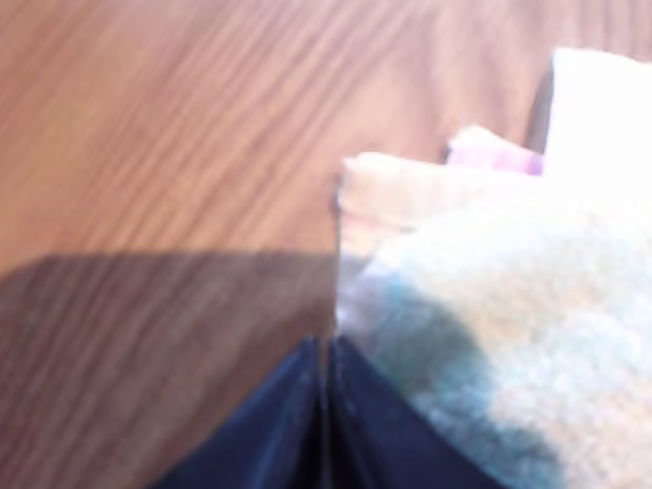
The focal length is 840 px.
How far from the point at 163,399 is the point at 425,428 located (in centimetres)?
6.8

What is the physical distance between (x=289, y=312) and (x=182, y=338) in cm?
2.1

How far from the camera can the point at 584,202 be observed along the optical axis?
13.8cm

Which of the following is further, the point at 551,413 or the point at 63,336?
the point at 63,336

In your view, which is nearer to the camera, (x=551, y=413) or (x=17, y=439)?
(x=551, y=413)

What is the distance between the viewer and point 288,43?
0.183m

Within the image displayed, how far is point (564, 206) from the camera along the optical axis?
0.138 meters

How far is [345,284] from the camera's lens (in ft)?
0.506

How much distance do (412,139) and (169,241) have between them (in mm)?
53

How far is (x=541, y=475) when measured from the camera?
119mm

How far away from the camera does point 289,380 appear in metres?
0.115

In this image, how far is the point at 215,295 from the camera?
162 millimetres

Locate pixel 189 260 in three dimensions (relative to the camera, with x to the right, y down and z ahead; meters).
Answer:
(-0.027, 0.003, 0.165)

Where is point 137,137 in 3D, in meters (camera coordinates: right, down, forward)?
(-0.040, -0.023, 0.177)

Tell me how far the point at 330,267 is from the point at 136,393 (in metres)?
0.043

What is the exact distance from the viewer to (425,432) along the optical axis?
0.332 feet

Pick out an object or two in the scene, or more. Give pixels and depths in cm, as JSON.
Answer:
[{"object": "tea towel", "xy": [578, 341], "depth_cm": 12.7}]
